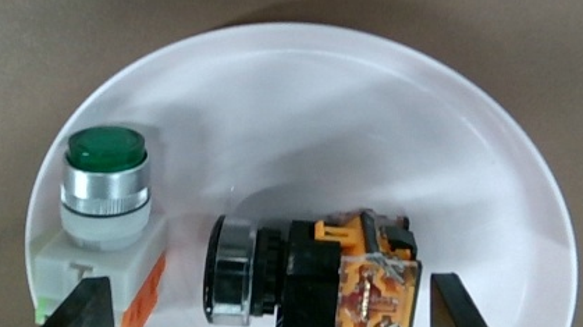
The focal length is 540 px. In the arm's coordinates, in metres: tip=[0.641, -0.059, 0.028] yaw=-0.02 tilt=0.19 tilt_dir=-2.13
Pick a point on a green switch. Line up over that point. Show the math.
Green switch: at (103, 149)
Where the gripper would land: (275, 266)
Offset right in the image ≈ -0.053 m
Offset up in the image ≈ 0.038 m
Image right, in the arm's axes = (cos(yaw), sin(yaw)) = (cos(-0.02), sin(-0.02)) = (1.000, -0.020)
Image up, in the arm's axes = (-sin(yaw), cos(yaw)) = (0.020, 1.000)
Move = offset right * image right + offset up * image up = -0.053 * (1.000, -0.020) + 0.038 * (0.020, 1.000) = (-0.052, 0.039) m
Goal = tip + move = (0.641, -0.059) + (-0.052, 0.039) = (0.589, -0.020) m
Length of the move = sqrt((-0.052)^2 + 0.039^2) = 0.065 m
Already lined up (within 0.02 m)? 0.065 >= 0.02, so no
